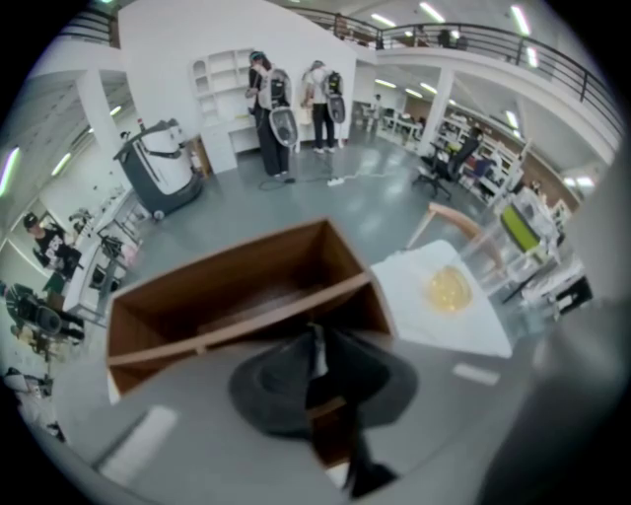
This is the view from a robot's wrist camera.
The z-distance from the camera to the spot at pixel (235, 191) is 1.650 metres.
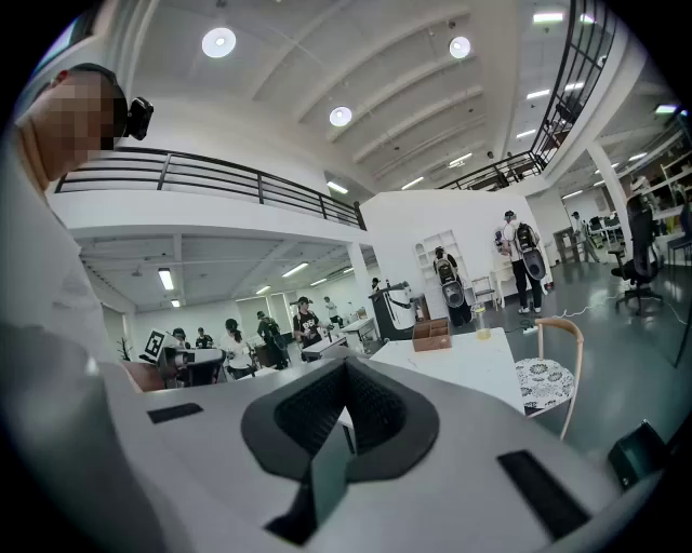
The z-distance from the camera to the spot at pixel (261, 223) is 2.108 metres.
